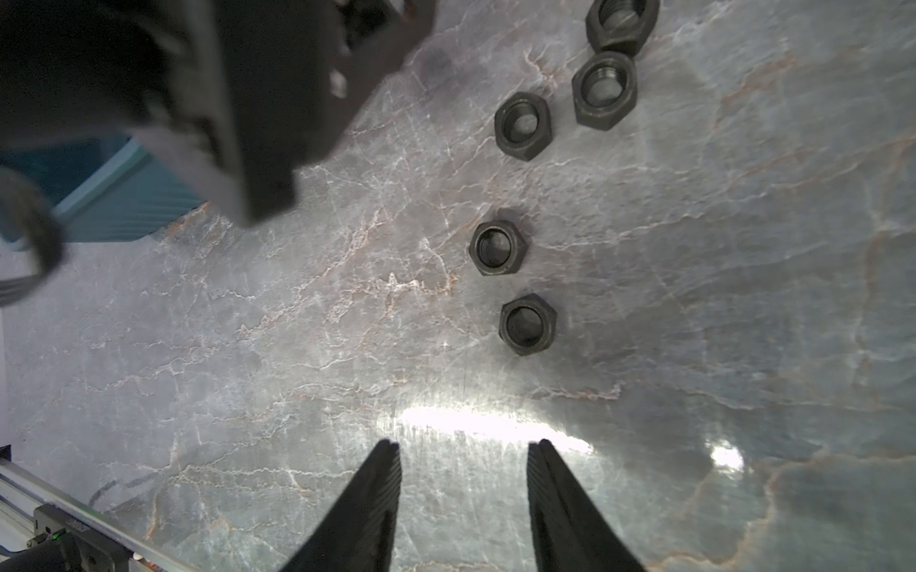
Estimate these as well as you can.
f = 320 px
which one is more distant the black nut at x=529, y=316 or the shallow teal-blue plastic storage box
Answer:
the shallow teal-blue plastic storage box
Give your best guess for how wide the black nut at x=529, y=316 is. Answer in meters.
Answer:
approx. 0.021 m
